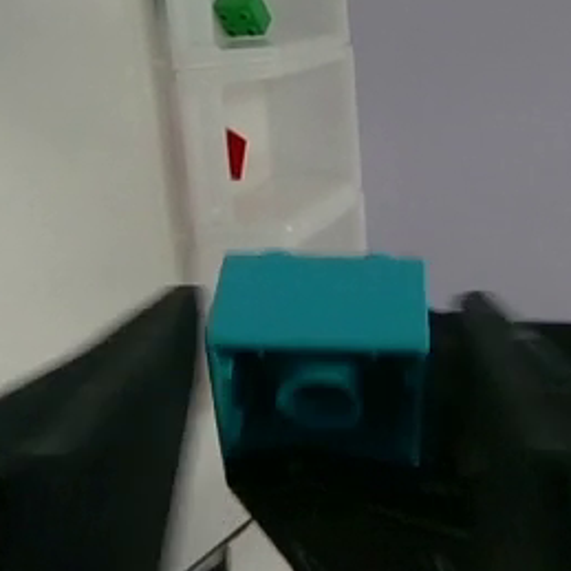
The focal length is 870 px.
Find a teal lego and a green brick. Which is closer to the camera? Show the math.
Teal lego: at (316, 338), depth ~ 12.5 cm
Green brick: at (243, 16), depth ~ 64.2 cm
Comparison: 12.5 < 64.2
Closer to the camera: teal lego
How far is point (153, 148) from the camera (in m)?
0.577
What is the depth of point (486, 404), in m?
0.105
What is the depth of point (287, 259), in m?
0.138
